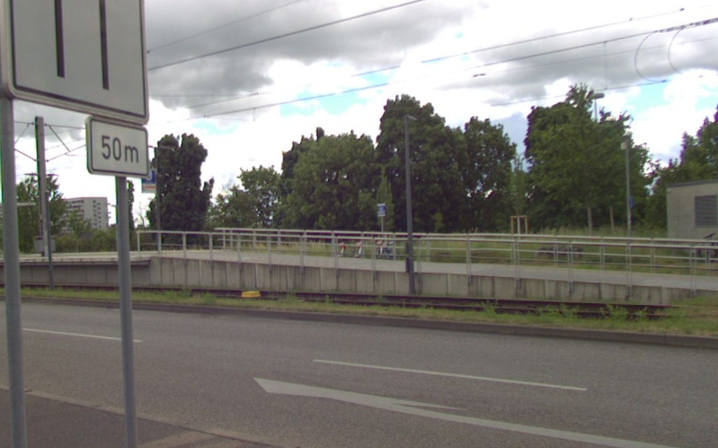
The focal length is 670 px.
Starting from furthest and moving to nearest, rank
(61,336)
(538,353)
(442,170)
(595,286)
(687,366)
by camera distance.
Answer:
(442,170) > (595,286) > (61,336) > (538,353) > (687,366)

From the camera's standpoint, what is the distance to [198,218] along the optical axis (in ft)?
184

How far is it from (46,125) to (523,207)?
24628 mm

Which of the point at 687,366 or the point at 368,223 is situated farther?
the point at 368,223

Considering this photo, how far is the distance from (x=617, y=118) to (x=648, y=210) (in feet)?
31.0

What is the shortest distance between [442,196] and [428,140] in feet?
16.0

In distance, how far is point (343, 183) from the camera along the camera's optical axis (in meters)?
43.6

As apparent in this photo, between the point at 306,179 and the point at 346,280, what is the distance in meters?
25.7

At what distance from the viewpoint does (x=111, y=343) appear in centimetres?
952

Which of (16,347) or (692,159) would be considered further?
(692,159)

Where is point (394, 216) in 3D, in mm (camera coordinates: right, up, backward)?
(2205, 474, -45178)

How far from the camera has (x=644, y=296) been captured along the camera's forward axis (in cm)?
1607

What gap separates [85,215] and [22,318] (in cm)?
3783

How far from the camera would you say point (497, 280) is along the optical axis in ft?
57.6

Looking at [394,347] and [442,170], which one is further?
[442,170]

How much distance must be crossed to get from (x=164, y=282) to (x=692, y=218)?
23.4m

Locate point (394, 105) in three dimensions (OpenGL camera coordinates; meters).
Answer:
(2.35, 8.11, -48.33)

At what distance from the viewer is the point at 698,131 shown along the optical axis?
153 ft

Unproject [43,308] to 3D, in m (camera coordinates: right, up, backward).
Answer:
(-7.40, -1.95, -14.68)

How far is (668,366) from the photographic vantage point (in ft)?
26.0

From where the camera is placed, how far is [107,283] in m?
24.4

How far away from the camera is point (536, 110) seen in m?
46.7

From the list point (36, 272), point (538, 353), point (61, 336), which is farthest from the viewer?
point (36, 272)
